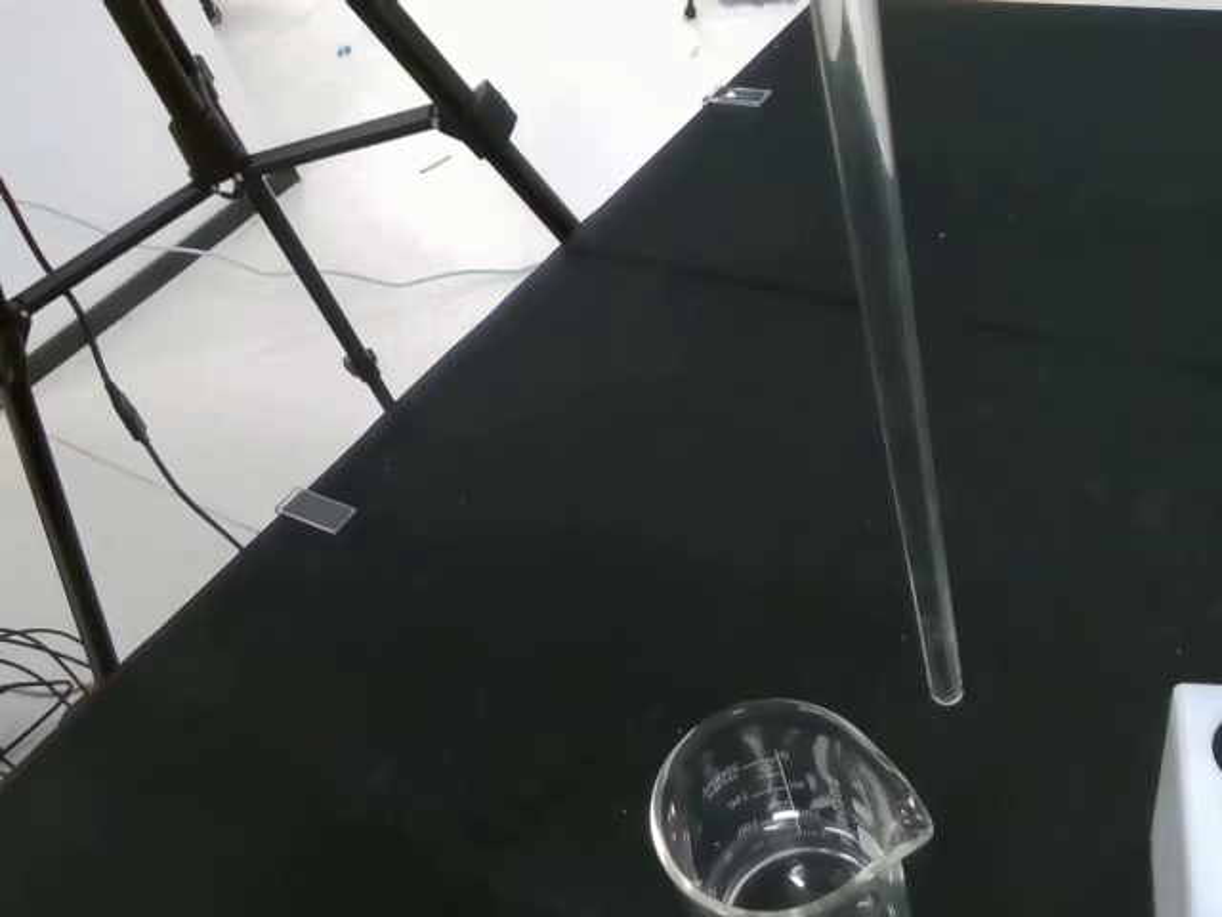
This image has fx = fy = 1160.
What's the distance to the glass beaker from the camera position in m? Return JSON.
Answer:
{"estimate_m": 0.38}
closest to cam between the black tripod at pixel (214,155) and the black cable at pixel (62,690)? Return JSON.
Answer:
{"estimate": "black tripod"}
